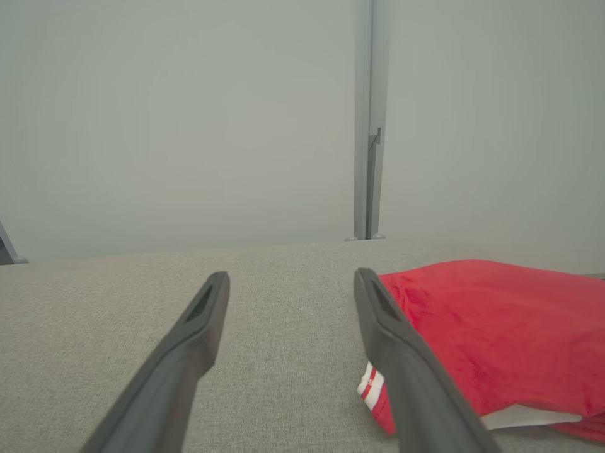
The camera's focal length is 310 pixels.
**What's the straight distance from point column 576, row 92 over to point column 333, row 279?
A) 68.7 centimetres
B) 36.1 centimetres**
A) 68.7 centimetres

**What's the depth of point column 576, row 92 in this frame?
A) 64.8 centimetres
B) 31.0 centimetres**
A) 64.8 centimetres

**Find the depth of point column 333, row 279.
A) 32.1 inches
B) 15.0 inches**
B) 15.0 inches

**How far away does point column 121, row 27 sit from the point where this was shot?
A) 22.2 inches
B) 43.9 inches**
A) 22.2 inches

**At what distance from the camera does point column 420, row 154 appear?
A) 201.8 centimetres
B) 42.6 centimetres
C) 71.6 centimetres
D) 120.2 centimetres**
C) 71.6 centimetres

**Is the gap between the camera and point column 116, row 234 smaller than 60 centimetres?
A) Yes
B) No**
B) No

